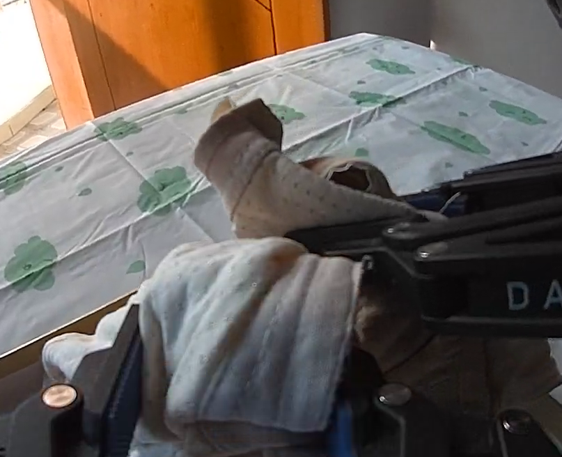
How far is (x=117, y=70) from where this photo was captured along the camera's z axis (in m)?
1.048

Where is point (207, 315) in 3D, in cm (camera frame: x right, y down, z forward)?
(-1.5, 1.8, 8.4)

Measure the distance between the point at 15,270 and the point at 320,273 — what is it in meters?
0.257

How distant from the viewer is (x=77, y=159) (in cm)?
37.3

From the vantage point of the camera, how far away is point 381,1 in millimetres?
775

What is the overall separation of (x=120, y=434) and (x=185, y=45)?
98.6cm

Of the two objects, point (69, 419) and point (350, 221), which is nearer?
point (69, 419)

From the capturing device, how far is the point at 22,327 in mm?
221

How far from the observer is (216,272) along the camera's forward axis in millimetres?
90

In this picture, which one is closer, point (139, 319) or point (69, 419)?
point (69, 419)

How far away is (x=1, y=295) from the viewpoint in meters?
0.240

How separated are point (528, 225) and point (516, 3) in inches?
32.11

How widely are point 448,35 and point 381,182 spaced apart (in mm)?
803

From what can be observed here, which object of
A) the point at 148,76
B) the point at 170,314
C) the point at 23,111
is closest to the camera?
the point at 170,314

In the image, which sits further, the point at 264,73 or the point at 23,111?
the point at 23,111

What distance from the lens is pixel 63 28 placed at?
105.7 centimetres

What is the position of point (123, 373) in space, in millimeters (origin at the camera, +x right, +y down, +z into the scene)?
(-30, 29, 77)

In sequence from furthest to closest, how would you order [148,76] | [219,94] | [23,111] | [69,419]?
[23,111] → [148,76] → [219,94] → [69,419]

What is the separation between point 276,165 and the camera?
0.421 feet

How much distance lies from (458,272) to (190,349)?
55 millimetres

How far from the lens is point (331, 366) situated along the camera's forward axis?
7.7cm

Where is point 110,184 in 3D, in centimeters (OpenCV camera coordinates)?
(-14.2, -3.6, 33.5)

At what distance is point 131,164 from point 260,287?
1.012ft
